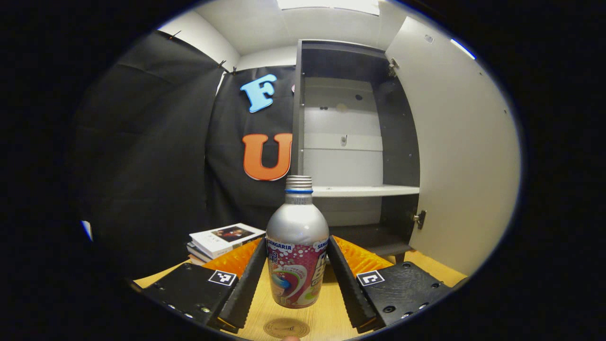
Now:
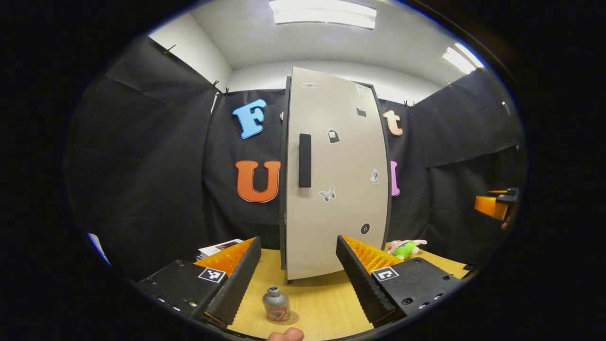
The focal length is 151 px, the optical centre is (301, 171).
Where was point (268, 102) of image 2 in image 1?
[278, 77]
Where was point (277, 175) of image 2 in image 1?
[289, 149]
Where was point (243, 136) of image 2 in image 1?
[251, 110]
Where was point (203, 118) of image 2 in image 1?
[209, 95]
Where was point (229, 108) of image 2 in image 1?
[236, 85]
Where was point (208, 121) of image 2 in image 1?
[214, 98]
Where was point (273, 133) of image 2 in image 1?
[284, 106]
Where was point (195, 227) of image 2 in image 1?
[196, 210]
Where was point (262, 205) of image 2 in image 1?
[270, 184]
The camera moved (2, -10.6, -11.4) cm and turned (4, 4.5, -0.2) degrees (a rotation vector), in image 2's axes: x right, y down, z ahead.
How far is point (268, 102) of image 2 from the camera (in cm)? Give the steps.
Same point in image 1: (278, 77)
Lens distortion: too large to triangulate
Depth by eye ≈ 106.3 cm
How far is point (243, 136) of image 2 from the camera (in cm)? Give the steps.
Same point in image 1: (251, 110)
Lens distortion: too large to triangulate
Depth by eye ≈ 97.2 cm
